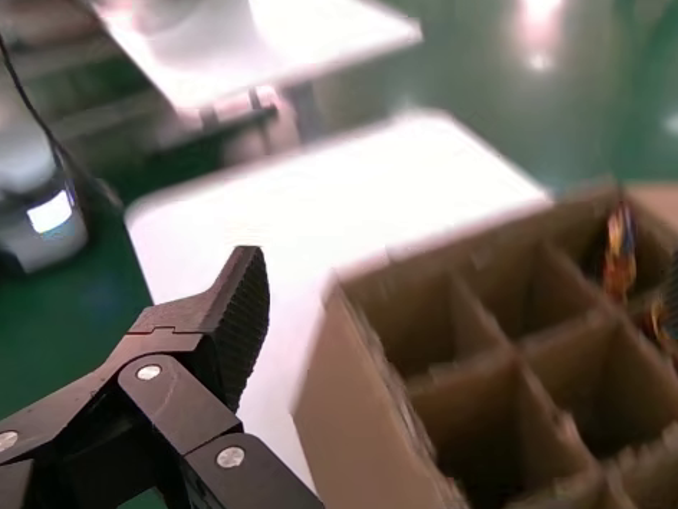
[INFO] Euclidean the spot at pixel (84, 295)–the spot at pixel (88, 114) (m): 1.09
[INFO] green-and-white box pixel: not in this picture
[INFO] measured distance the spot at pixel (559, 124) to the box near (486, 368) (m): 1.89
